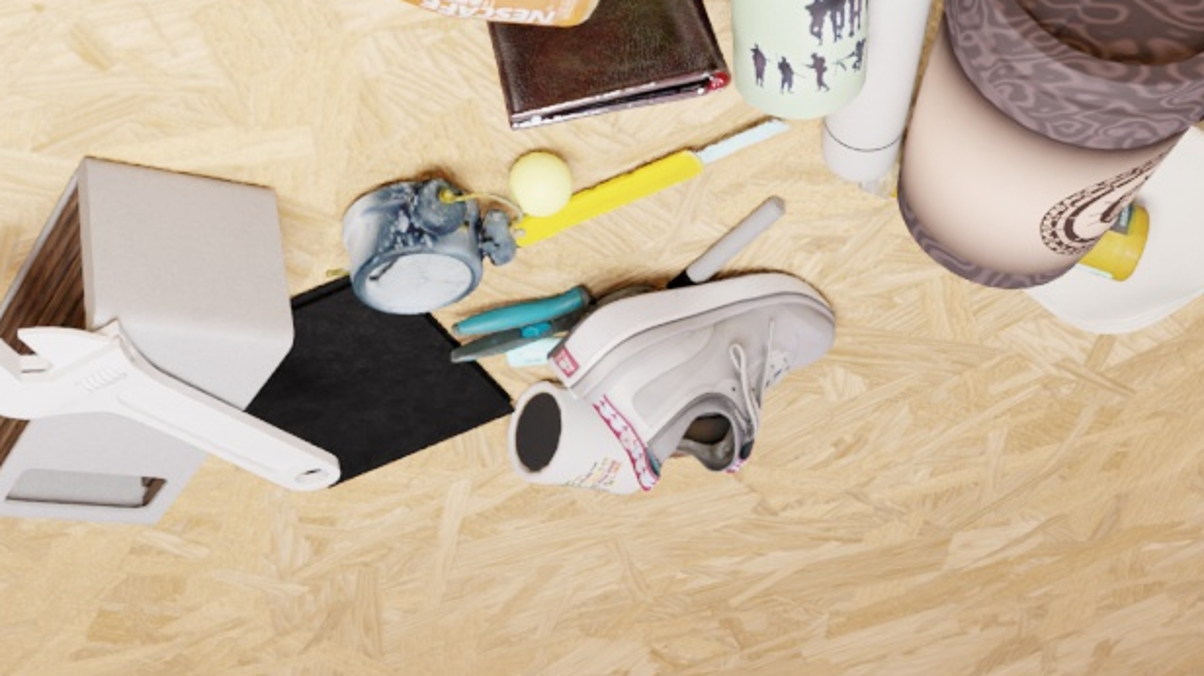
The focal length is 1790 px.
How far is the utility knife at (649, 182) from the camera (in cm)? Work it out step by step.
Edges: (513, 236), (785, 122)
Physical size across the line of sight ≈ 19.1 cm
Size in the image = √((785 − 513)² + (236 − 122)²) = 295 px
Depth = focal length × physical size / size in the image = 1790 × 19.1 / 295 = 115.9 cm
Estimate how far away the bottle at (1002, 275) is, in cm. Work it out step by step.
Edges: (903, 221), (1137, 219)
Physical size across the line of sight ≈ 15.5 cm
Size in the image = √((1137 − 903)² + (221 − 219)²) = 234 px
Depth = focal length × physical size / size in the image = 1790 × 15.5 / 234 = 118.6 cm
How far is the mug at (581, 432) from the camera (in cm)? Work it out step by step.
Edges: (507, 444), (639, 444)
Physical size across the line of sight ≈ 10.0 cm
Size in the image = 639 − 507 = 132 px
Depth = focal length × physical size / size in the image = 1790 × 10.0 / 132 = 135.6 cm
